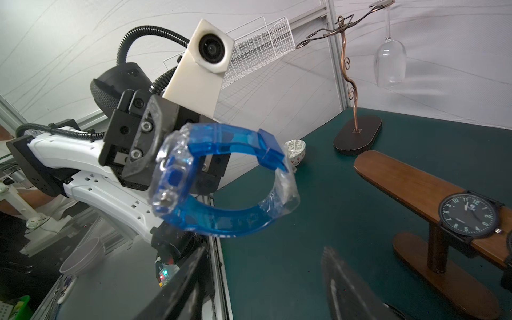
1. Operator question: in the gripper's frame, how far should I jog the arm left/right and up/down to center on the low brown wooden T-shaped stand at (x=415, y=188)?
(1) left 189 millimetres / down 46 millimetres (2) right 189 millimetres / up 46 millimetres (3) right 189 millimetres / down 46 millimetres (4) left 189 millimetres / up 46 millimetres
(3)
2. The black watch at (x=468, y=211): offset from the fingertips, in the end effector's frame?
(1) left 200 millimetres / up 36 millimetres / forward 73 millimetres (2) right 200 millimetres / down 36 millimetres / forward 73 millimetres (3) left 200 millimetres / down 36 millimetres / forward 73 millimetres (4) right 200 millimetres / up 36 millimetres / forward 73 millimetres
(2)
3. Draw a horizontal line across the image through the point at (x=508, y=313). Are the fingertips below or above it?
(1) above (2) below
(1)
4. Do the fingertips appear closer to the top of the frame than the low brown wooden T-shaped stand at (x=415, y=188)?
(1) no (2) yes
(1)
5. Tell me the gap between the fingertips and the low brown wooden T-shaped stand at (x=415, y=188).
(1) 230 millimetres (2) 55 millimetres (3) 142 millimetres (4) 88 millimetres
(1)
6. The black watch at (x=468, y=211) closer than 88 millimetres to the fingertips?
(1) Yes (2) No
(2)
